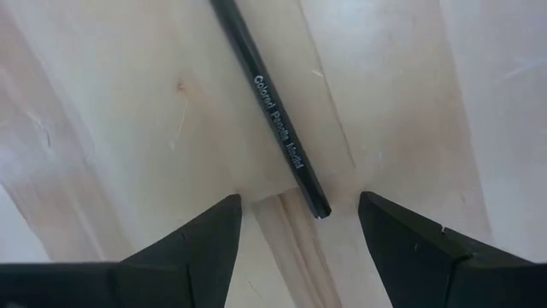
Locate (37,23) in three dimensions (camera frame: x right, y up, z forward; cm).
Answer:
(-7.9, 4.4, 9.1)

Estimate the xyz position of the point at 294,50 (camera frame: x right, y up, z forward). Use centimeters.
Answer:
(0.7, 3.5, 9.2)

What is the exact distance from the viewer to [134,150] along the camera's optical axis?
0.336 ft

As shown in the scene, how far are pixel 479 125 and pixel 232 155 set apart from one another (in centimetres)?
8.9

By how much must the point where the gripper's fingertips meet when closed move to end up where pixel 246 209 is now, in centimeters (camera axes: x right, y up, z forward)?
(-2.1, -0.2, -0.1)

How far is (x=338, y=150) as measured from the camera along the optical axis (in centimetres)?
10.1

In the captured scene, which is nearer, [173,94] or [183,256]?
[183,256]

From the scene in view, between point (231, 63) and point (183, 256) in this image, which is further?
point (231, 63)

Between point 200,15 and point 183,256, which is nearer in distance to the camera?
point 183,256

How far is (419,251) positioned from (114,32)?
4.45 inches

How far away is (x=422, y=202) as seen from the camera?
4.15 inches

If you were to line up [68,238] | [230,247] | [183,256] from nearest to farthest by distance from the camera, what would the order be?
[183,256]
[230,247]
[68,238]

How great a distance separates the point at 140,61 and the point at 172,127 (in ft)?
0.080

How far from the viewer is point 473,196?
4.10 inches

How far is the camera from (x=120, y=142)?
0.334ft

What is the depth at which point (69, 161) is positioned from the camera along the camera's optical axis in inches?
4.10

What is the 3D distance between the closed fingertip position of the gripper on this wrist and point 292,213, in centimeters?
0.5

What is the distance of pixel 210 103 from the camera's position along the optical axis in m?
0.097

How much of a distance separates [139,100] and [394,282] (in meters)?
0.102

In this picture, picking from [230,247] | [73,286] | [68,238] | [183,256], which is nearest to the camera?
[73,286]

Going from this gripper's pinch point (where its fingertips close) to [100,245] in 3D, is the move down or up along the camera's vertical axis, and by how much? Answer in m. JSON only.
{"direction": "down", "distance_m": 0.019}

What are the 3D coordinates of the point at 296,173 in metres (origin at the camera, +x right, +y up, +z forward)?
(0.008, -0.006, 0.098)

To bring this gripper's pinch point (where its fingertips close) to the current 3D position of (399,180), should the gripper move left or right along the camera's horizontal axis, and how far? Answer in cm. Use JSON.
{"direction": "right", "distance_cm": 3.6}

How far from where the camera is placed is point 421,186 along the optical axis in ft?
0.340

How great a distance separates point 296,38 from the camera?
3.58 inches

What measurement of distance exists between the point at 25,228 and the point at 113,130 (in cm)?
5.9
